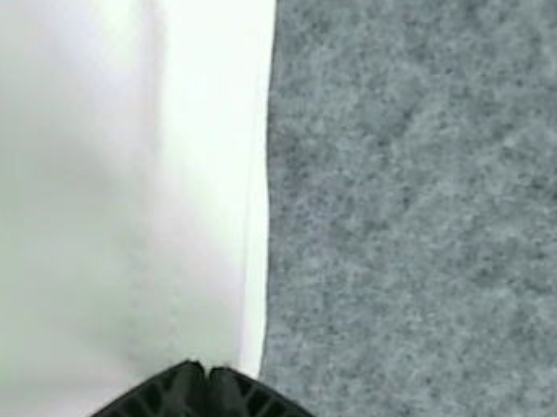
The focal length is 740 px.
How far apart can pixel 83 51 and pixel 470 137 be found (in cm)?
7.1

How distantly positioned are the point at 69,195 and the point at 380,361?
0.066 m

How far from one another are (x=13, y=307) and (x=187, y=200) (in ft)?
0.123

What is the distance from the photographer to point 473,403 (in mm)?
142

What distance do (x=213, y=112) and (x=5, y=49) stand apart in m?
0.038

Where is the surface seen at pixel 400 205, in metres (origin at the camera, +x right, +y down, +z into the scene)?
(0.023, -0.001, 0.137)

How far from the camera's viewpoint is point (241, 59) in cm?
13.4

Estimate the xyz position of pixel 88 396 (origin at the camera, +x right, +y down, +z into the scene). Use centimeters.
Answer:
(-3.6, 3.6, 13.8)

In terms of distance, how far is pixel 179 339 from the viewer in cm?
13.7

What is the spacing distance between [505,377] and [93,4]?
0.103m

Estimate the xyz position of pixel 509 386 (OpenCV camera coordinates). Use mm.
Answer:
(45, 35, 141)

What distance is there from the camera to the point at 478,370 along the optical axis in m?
0.141

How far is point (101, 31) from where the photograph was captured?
0.432ft

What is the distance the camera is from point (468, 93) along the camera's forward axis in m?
0.136

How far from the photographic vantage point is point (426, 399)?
141 millimetres

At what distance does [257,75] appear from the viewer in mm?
134

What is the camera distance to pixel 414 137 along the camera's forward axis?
13.6 centimetres
